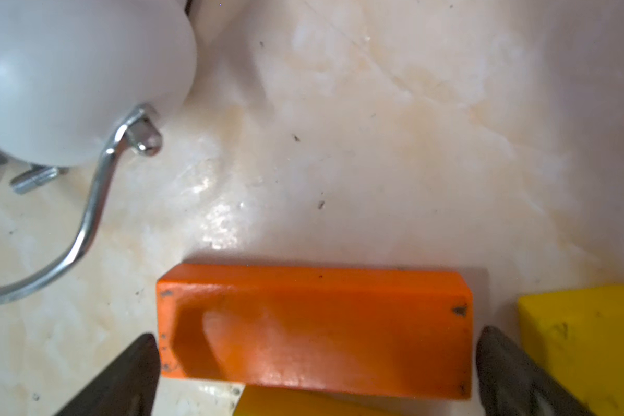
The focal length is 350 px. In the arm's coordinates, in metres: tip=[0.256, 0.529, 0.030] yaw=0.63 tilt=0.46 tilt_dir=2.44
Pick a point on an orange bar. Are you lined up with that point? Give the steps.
Orange bar: at (327, 329)
Spot straight below the gripper: (313, 350)
Offset right in the picture ≈ 0.003 m
Offset up in the picture ≈ 0.006 m
Picture right, in the arm's axes = (cos(yaw), sin(yaw)) = (cos(0.63), sin(0.63)) = (0.808, 0.589)
Picture up, in the arm's axes = (-sin(yaw), cos(yaw)) = (-0.589, 0.808)
Move = offset right × picture right + offset up × picture up = 0.003 × (0.808, 0.589) + 0.006 × (-0.589, 0.808) = (-0.001, 0.007) m
Target = tip + move = (0.256, 0.529) + (-0.001, 0.007) = (0.255, 0.536) m
Distance to move = √((-0.001)² + 0.007²) = 0.007 m
Lined up (within 0.02 m)? 0.007 < 0.02, so yes
